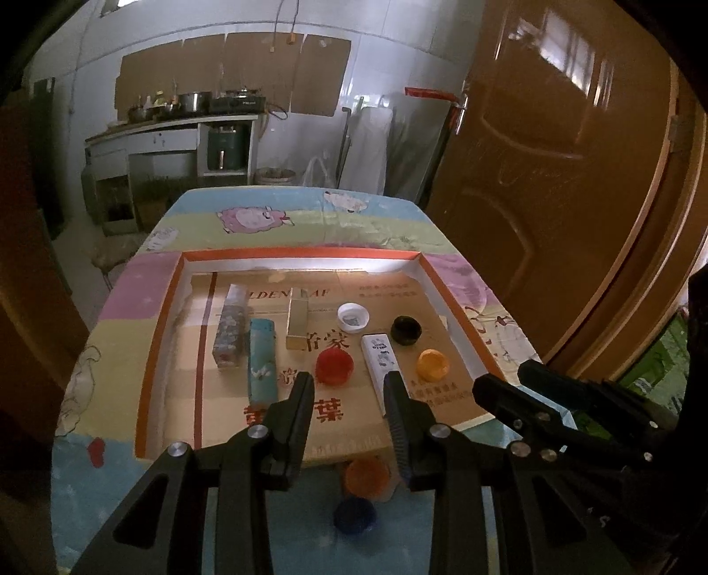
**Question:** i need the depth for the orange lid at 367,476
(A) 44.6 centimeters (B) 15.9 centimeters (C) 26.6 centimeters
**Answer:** B

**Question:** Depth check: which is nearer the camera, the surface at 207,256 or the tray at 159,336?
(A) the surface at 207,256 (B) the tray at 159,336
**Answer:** B

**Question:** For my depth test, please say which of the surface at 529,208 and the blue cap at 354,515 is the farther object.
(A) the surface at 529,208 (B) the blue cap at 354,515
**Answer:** A

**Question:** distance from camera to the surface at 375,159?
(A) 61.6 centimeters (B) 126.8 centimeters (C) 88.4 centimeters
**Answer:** B

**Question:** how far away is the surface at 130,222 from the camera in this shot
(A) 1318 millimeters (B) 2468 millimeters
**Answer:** A

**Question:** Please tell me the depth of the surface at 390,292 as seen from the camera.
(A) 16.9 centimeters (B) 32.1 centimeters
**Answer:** B

